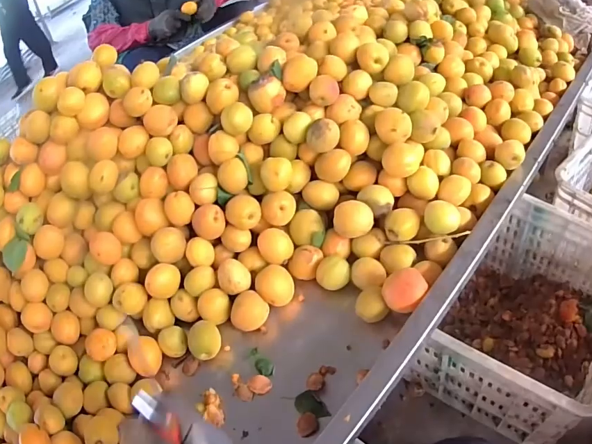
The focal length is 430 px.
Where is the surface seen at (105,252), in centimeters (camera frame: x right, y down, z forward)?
(-26.5, 3.6, 54.8)

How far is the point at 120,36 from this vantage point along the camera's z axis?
1.263 m

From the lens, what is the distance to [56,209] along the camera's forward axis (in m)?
0.550

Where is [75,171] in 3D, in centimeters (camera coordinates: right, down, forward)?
(-31.2, -7.3, 53.9)

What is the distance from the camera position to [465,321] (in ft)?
2.797

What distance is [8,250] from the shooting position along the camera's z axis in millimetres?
501

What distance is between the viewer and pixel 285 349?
1.643 ft

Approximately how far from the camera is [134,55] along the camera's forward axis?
142.8cm

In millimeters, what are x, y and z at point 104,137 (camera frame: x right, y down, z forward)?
(-275, -120, 557)

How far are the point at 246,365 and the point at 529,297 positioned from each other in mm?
607

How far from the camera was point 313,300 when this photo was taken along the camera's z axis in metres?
0.546

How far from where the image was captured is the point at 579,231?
0.658m

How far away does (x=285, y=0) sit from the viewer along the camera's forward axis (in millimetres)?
1388
